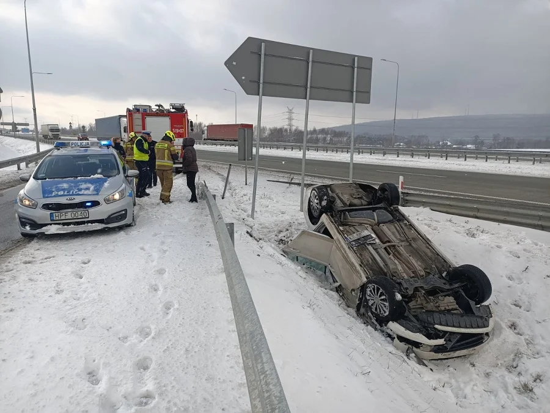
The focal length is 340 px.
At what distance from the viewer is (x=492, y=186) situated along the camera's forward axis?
1411 centimetres

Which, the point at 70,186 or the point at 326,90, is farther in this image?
the point at 326,90

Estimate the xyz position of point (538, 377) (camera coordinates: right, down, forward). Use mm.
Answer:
(2876, 1871, 3734)

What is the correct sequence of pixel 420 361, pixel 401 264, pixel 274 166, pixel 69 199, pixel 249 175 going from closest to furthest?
pixel 420 361, pixel 401 264, pixel 69 199, pixel 249 175, pixel 274 166

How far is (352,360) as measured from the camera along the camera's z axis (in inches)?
125

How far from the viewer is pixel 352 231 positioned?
210 inches

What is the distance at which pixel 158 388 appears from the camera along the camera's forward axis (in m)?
2.32

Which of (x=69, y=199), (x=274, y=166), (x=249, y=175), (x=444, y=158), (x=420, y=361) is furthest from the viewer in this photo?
(x=444, y=158)

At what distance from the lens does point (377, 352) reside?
3.74 metres

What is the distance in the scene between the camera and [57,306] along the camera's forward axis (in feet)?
11.2

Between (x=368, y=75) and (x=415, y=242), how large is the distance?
526 cm

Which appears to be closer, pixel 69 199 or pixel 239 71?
pixel 69 199

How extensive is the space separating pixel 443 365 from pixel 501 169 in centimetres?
2129

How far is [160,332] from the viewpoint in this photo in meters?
3.02

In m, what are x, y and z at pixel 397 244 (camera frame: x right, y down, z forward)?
(1.85, 0.57, 5.16)

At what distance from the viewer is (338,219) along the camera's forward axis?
5.61 meters

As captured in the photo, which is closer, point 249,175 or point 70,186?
point 70,186

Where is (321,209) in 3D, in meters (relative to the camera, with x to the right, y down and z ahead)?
(0.79, 0.05, 5.80)

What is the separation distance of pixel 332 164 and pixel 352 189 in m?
16.8

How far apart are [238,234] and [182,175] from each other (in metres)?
10.9

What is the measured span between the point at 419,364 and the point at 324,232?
2474mm

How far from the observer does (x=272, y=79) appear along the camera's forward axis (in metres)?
7.73

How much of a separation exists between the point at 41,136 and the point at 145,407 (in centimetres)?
7489
